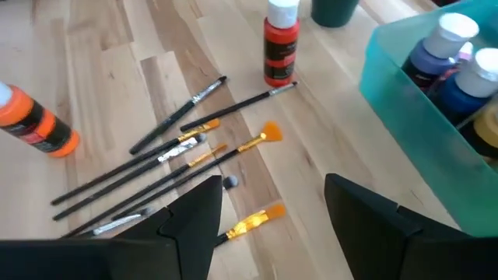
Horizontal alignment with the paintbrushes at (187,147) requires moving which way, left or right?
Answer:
left
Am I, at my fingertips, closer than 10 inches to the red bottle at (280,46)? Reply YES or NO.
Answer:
YES.
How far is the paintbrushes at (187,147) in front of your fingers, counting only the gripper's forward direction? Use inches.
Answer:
5.5
